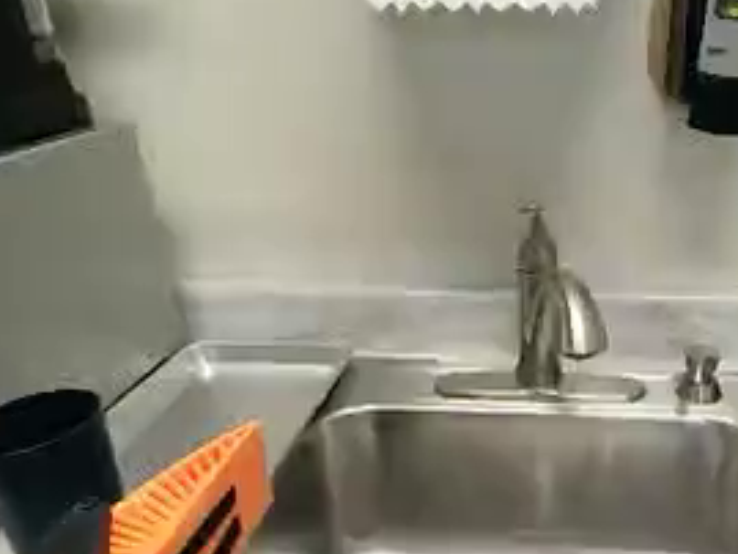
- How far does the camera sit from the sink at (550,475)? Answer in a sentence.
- The camera sees the sink at (550,475) at a depth of 754 millimeters.
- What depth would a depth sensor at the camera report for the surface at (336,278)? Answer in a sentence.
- The distance between the camera and the surface at (336,278) comes out to 932 millimeters.
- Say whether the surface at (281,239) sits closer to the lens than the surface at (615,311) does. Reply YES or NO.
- NO
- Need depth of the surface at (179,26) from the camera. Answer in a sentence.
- The surface at (179,26) lies at roughly 862 millimeters from the camera.
